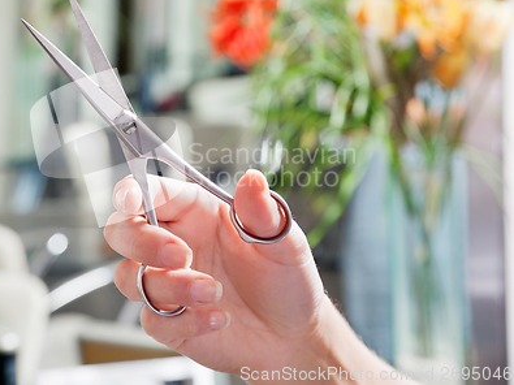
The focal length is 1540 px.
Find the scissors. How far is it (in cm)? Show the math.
Location: (139, 137)
Opposite edges: (22, 20), (259, 243)
Span in pixels = sqrt((259 - 22)^2 + (243 - 20)^2) = 325 px
Real span ≈ 15.5 cm
Distance = focal length * real span / span in pixels = 1540 * 15.5 / 325 = 73.4 cm
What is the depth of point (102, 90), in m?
0.74
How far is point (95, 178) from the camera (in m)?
0.80
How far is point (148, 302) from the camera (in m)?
0.74
